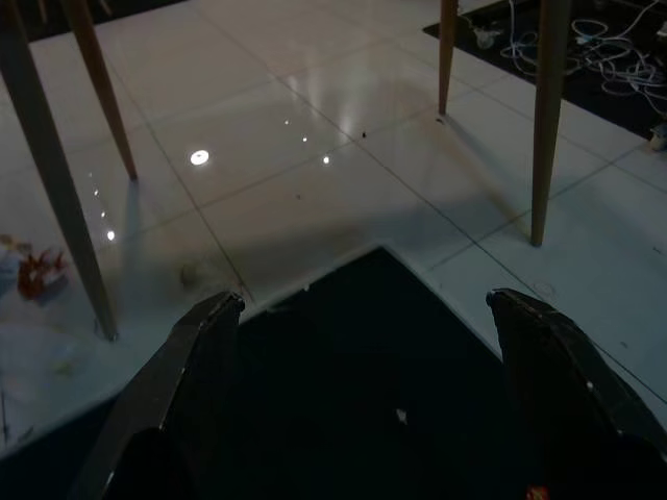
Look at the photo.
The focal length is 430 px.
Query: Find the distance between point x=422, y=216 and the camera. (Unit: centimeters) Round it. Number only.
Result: 113
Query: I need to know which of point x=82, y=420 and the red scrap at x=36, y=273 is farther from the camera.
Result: red scrap at x=36, y=273
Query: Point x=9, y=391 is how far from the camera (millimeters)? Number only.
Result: 858
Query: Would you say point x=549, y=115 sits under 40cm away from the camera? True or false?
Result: False.
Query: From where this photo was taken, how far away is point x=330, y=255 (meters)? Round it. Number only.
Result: 1.05
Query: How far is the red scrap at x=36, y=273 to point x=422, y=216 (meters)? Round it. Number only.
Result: 0.96
